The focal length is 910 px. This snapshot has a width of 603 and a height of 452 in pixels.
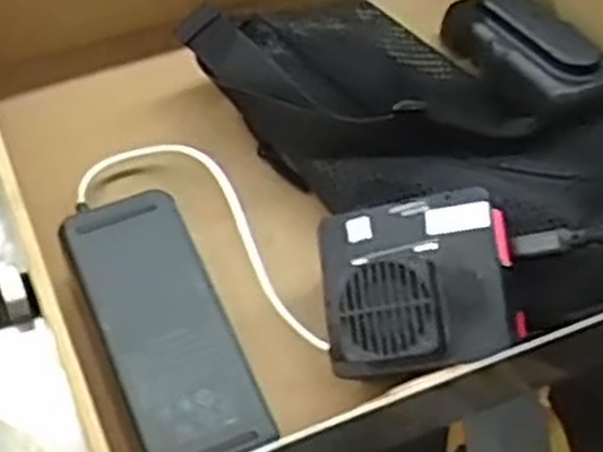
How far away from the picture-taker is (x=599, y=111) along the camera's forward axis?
470 millimetres

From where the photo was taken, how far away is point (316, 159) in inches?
17.49

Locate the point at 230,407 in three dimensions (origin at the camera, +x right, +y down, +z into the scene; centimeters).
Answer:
(-2.8, 7.0, 35.2)

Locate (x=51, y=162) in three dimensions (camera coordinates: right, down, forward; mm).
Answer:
(-127, -33, 452)

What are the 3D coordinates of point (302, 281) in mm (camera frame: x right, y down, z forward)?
(0, 27, 446)

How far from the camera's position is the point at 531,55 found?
0.48m

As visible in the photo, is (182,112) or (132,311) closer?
(132,311)

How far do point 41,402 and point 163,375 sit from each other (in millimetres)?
72

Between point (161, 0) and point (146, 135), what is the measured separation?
0.10 m

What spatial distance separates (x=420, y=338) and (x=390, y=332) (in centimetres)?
1.3

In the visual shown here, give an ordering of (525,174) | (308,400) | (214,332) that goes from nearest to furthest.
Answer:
(214,332), (308,400), (525,174)

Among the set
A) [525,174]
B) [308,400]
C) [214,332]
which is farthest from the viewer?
[525,174]

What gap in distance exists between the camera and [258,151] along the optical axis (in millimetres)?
474

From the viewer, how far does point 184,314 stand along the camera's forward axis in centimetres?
37.1

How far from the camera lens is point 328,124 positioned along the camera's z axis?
434 millimetres

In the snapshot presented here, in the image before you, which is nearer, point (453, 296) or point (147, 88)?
point (453, 296)

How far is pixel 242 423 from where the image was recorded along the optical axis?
349mm

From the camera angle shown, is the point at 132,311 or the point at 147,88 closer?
the point at 132,311

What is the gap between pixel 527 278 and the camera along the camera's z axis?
1.281 ft

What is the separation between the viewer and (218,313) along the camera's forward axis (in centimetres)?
37.4

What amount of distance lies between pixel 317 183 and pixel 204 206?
0.187 feet

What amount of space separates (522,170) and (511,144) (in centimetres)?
1.7

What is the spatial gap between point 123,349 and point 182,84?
0.17m
